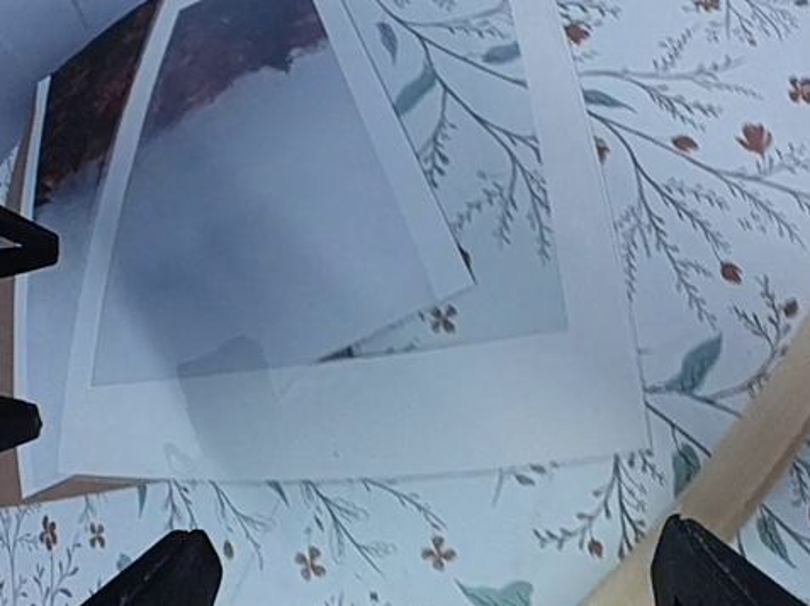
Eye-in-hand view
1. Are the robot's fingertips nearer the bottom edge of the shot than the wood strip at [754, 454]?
yes
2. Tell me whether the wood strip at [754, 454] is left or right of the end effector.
right
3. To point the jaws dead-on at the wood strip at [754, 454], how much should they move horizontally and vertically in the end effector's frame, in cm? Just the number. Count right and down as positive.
10.1, 3.0
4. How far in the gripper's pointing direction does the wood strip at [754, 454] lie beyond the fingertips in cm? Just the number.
5.1
